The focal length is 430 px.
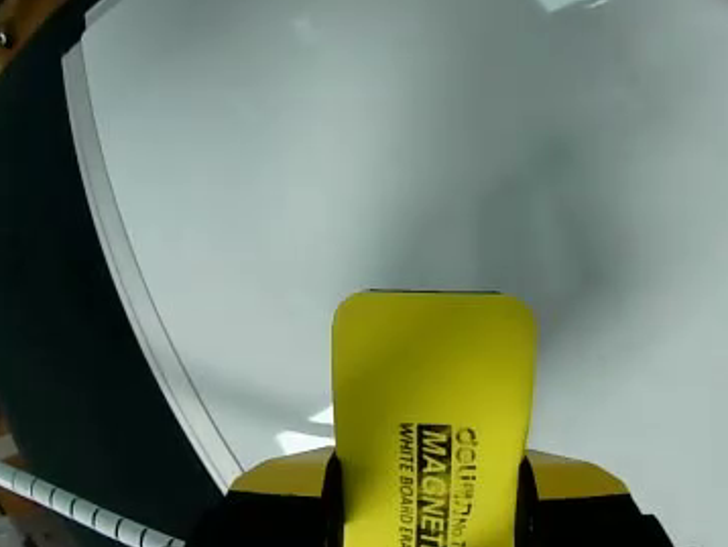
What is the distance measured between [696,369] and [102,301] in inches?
11.12

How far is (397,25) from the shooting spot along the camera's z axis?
0.545 feet

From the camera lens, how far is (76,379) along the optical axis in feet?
0.618

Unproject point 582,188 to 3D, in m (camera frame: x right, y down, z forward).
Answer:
(0.088, -0.035, 0.155)

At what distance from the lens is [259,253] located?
17.3 cm

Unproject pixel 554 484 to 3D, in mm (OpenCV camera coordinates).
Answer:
(39, 45, 77)

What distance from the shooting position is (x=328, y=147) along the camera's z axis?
0.556ft

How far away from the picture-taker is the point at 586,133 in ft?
0.508

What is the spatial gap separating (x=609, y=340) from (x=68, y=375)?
0.267 metres

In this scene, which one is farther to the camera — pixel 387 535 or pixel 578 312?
pixel 578 312

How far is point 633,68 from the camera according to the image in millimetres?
151

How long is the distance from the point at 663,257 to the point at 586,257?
0.038 meters

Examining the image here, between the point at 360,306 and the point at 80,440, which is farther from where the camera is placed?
the point at 80,440

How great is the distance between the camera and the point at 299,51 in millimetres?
172

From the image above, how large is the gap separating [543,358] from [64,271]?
23.8 cm

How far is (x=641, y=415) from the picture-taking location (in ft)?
0.493

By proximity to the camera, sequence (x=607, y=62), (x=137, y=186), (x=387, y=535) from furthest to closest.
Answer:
(x=137, y=186), (x=607, y=62), (x=387, y=535)

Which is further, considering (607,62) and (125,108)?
(125,108)

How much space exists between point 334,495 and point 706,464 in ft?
0.612

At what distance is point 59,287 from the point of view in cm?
19.0

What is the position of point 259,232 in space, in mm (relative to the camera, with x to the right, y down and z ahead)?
(-43, -16, 173)

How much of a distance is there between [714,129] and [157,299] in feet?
0.897

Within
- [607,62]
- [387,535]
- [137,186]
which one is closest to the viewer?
[387,535]
